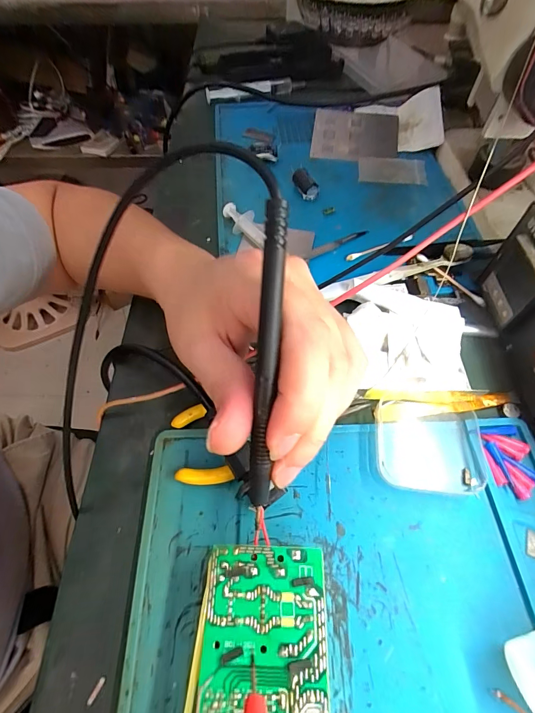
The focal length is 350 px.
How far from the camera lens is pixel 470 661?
6.89 inches

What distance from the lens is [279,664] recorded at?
15.8 centimetres

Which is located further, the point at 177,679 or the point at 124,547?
the point at 124,547

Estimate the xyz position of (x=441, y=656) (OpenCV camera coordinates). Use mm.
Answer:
(87, 150, 176)

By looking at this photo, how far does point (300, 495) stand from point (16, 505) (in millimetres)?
317

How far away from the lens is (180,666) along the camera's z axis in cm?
17.4

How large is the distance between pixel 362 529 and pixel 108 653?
147 mm

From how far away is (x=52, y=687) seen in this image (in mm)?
170

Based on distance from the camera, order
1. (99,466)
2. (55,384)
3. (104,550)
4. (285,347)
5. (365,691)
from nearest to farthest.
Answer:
(285,347) < (365,691) < (104,550) < (99,466) < (55,384)

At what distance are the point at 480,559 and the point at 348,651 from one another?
0.292 feet

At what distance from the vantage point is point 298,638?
162mm

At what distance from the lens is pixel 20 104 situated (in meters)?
0.847

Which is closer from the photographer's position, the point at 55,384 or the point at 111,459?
the point at 111,459

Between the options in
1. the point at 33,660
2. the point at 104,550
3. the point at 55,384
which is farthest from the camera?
the point at 55,384

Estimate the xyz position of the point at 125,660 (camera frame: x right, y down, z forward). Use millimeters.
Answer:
(-70, 150, 174)

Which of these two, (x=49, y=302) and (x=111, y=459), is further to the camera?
(x=49, y=302)

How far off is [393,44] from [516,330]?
0.540 metres

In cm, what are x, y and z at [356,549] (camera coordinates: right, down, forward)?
(5.1, 11.1, 20.2)

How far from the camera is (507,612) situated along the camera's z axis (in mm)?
185

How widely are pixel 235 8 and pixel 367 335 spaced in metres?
0.684

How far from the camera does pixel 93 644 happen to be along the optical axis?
7.08 inches

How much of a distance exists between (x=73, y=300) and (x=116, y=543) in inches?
47.13

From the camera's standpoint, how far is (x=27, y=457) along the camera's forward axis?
1.295 feet
